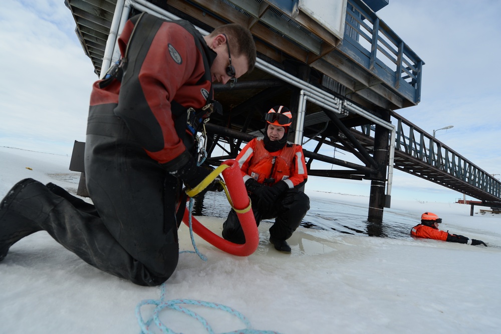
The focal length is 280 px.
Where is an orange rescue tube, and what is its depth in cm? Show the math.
Position in the image: (243, 218)
Opposite edges: (230, 253), (235, 160)
Size in the image = sqrt((235 - 230)^2 + (253 - 160)^2) = 93 px
Physical size ≈ 54.6 cm
Depth = focal length * physical size / size in the image = 280 * 54.6 / 93 = 164.4 cm
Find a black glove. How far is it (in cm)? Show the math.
Position in the image: (197, 177)
Opposite edges: (180, 168), (222, 190)
Size in the image = sqrt((222 - 180)^2 + (190 - 168)^2) = 47 px
Physical size ≈ 22.4 cm
Depth = focal length * physical size / size in the image = 280 * 22.4 / 47 = 133.4 cm
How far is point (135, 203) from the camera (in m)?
1.226
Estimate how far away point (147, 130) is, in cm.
111.7
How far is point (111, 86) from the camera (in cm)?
125.9
